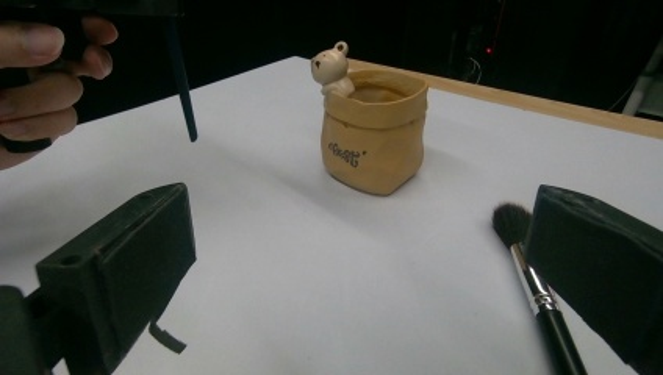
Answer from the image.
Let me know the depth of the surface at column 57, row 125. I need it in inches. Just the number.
8.5

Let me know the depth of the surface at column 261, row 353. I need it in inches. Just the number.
6.7

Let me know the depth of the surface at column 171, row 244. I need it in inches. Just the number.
2.9

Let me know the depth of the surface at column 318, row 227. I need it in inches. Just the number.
9.6

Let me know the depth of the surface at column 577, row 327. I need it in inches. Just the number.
6.6

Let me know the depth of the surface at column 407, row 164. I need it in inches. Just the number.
10.2

